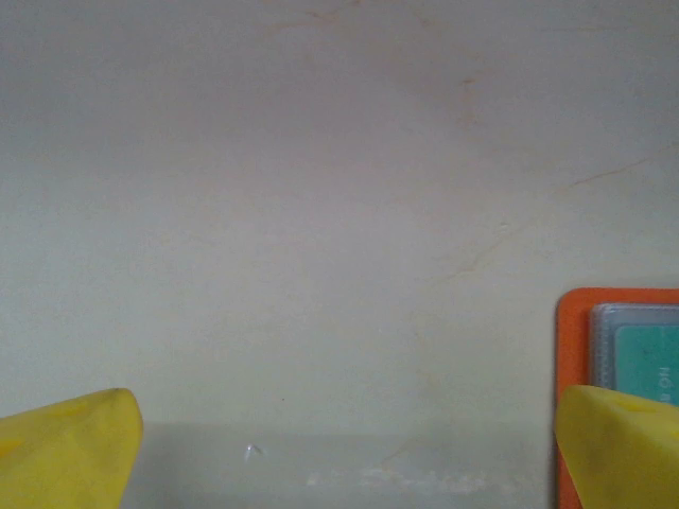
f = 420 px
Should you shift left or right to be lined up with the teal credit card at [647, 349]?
Should be right.

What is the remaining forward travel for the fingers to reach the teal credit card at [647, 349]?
28 mm more.

